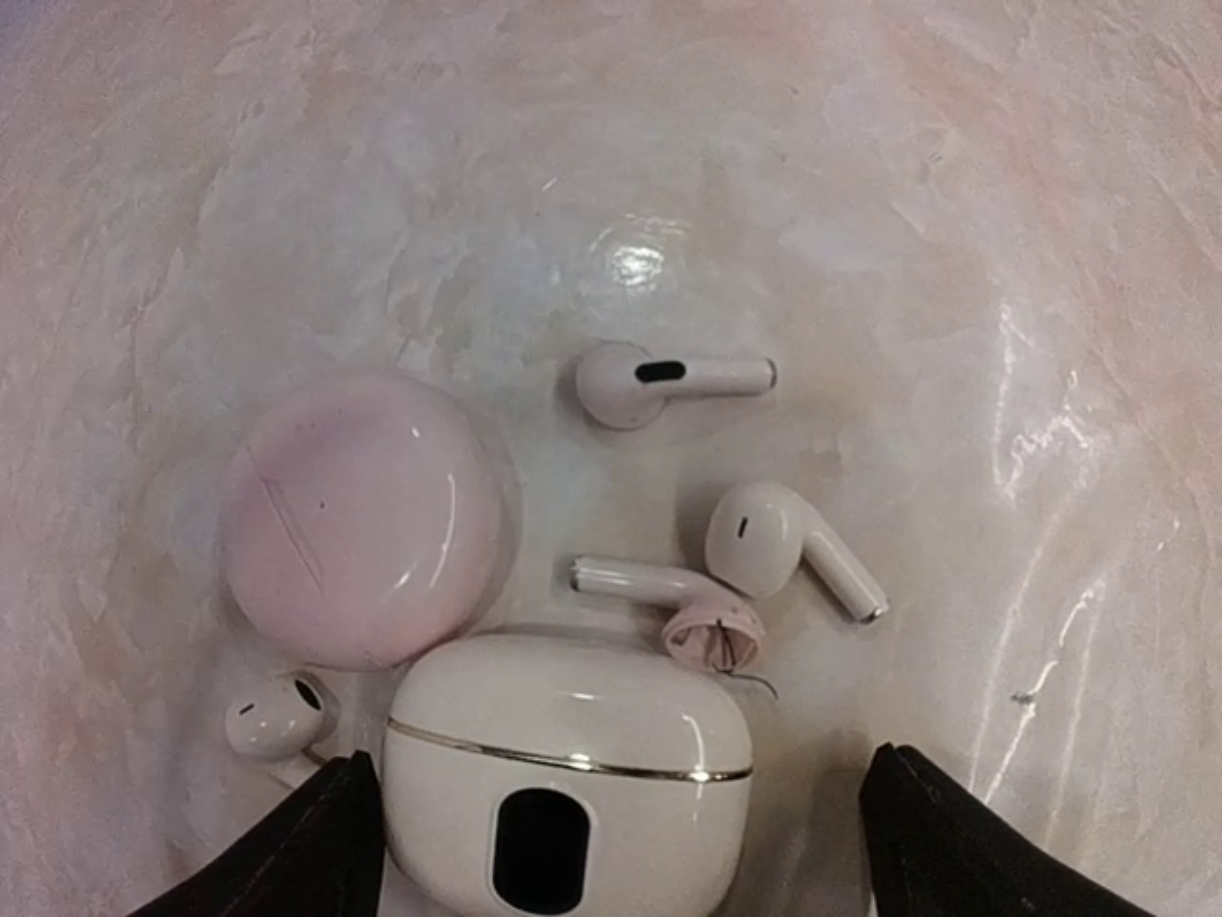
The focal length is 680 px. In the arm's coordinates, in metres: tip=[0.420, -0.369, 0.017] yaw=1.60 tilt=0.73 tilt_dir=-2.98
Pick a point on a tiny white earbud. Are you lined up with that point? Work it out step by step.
Tiny white earbud: pixel (291, 711)
Spot straight below the gripper: (621, 793)
Offset right in the picture: about -0.055 m
Offset up in the picture: about 0.012 m
Picture right, in the arm's axes = (cos(yaw), sin(yaw)) = (cos(1.60), sin(1.60)) = (-0.029, 1.000)
Picture up, in the arm's axes = (-sin(yaw), cos(yaw)) = (-1.000, -0.029)
Move = offset right * picture right + offset up * picture up = -0.055 * (-0.029, 1.000) + 0.012 * (-1.000, -0.029) = (-0.010, -0.055) m
New position = tip + move = (0.420, -0.369) + (-0.010, -0.055) = (0.410, -0.424) m
Distance to move = sqrt((-0.010)^2 + (-0.055)^2) = 0.056 m
Lined up (within 0.02 m)? 0.056 >= 0.02, so no
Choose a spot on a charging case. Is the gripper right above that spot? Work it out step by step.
Charging case: pixel (566, 774)
Spot straight below the gripper: (621, 793)
Offset right in the picture: about -0.005 m
Offset up in the picture: about 0.007 m
Picture right, in the arm's axes = (cos(yaw), sin(yaw)) = (cos(1.60), sin(1.60)) = (-0.029, 1.000)
Picture up, in the arm's axes = (-sin(yaw), cos(yaw)) = (-1.000, -0.029)
Move = offset right * picture right + offset up * picture up = -0.005 * (-0.029, 1.000) + 0.007 * (-1.000, -0.029) = (-0.007, -0.005) m
New position = tip + move = (0.420, -0.369) + (-0.007, -0.005) = (0.413, -0.374) m
Distance to move = sqrt((-0.007)^2 + (-0.005)^2) = 0.009 m
Lined up (within 0.02 m)? 0.009 < 0.02, so yes
